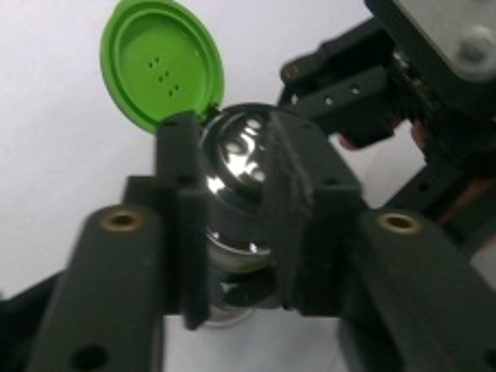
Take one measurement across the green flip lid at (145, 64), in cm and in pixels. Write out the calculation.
True size ≈ 3.7 cm
Edges: (102, 77), (215, 43)
Apparent size = √((215 - 102)² + (77 - 43)²) = 118 px
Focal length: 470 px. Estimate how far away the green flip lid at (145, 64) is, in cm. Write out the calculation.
Depth = focal length × true size / apparent size = 470 × 3.7 / 118 = 14.7 cm
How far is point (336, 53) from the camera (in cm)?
17.4
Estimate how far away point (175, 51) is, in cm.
14.6
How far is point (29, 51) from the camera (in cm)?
29.2
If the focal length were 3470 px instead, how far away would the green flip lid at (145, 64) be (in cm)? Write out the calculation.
Depth = focal length × true size / apparent size = 3470 × 3.7 / 118 = 108.8 cm
